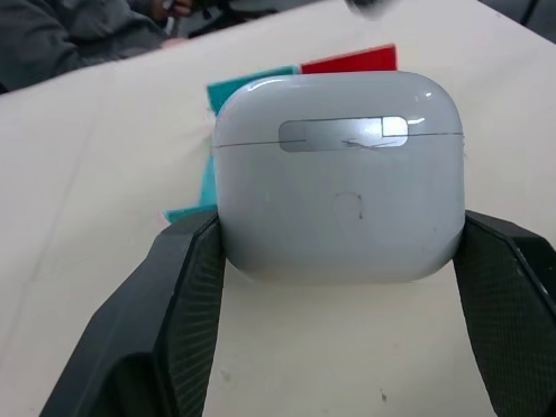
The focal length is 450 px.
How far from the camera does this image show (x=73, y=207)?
34.7 cm

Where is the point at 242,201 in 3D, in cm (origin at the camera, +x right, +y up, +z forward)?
(-0.7, 0.1, 9.2)

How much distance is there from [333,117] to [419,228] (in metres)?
0.028

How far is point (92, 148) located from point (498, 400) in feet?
1.353

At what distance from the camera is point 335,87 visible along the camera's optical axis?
0.089m

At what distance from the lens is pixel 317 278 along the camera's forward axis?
0.092 meters

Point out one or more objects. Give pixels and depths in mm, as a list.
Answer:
- white case [337,175]: 87 mm

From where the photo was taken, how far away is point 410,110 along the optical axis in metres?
0.086

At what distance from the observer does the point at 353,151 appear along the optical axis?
0.284 ft

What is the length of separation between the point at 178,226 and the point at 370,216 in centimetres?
3.9

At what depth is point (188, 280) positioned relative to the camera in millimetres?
73

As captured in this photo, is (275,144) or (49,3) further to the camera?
(49,3)

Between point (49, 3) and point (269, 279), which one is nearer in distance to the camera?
point (269, 279)

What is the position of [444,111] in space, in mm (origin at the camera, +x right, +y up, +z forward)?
(34, 20, 88)

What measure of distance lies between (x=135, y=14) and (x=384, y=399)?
94.4 cm

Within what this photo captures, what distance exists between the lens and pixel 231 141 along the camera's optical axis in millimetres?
92

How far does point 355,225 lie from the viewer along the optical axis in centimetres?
8.8

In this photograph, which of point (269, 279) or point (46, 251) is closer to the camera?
point (269, 279)
